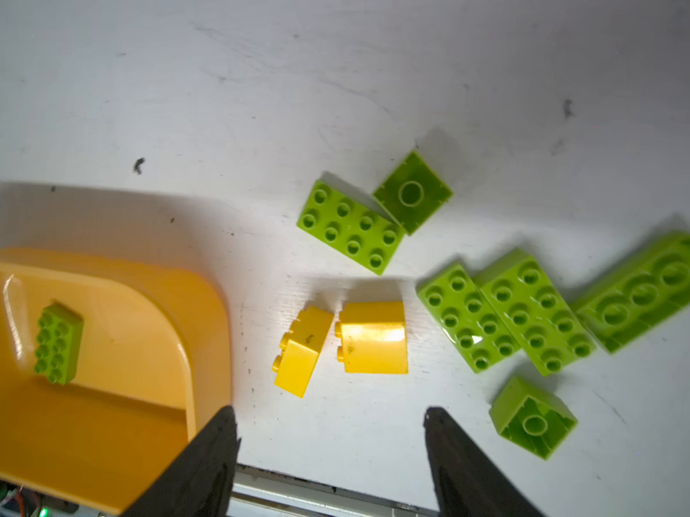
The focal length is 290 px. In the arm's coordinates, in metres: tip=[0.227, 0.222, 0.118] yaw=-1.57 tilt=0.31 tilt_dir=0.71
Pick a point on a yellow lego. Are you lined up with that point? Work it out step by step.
Yellow lego: at (370, 327)
Going straight down, the gripper lands at: (354, 306)
Gap right in the image ≈ 0.011 m
Gap up in the image ≈ -0.007 m
Image right, in the arm's axes = (cos(yaw), sin(yaw)) = (cos(-1.57), sin(-1.57)) = (0.001, -1.000)
Image up, in the arm's axes = (-sin(yaw), cos(yaw)) = (1.000, 0.001)
Move = gap right × image right + gap up × image up = 0.011 × (0.001, -1.000) + (-0.007) × (1.000, 0.001) = (-0.007, -0.011) m
Target = tip + move = (0.227, 0.222) + (-0.007, -0.011) = (0.220, 0.211) m
Length of the move = √((-0.007)² + (-0.011)²) = 0.013 m
Lined up (within 0.02 m)? 0.013 < 0.02, so yes
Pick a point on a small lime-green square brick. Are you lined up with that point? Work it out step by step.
Small lime-green square brick: at (59, 322)
Going straight down, the gripper lands at: (354, 306)
Gap right in the image ≈ -0.248 m
Gap up in the image ≈ -0.038 m
Image right, in the arm's axes = (cos(yaw), sin(yaw)) = (cos(-1.57), sin(-1.57)) = (0.001, -1.000)
Image up, in the arm's axes = (-sin(yaw), cos(yaw)) = (1.000, 0.001)
Move = gap right × image right + gap up × image up = -0.248 × (0.001, -1.000) + (-0.038) × (1.000, 0.001) = (-0.038, 0.248) m
Target = tip + move = (0.227, 0.222) + (-0.038, 0.248) = (0.189, 0.470) m
Length of the move = √((-0.038)² + 0.248²) = 0.251 m
Lined up (within 0.02 m)? 0.251 ≥ 0.02, so no
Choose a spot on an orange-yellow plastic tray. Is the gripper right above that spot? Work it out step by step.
Orange-yellow plastic tray: at (85, 440)
Going straight down, the gripper lands at: (354, 306)
Gap right in the image ≈ -0.210 m
Gap up in the image ≈ -0.119 m
Image right, in the arm's axes = (cos(yaw), sin(yaw)) = (cos(-1.57), sin(-1.57)) = (0.001, -1.000)
Image up, in the arm's axes = (-sin(yaw), cos(yaw)) = (1.000, 0.001)
Move = gap right × image right + gap up × image up = -0.210 × (0.001, -1.000) + (-0.119) × (1.000, 0.001) = (-0.119, 0.210) m
Target = tip + move = (0.227, 0.222) + (-0.119, 0.210) = (0.108, 0.432) m
Length of the move = √((-0.119)² + 0.210²) = 0.241 m
Lined up (within 0.02 m)? 0.241 ≥ 0.02, so no
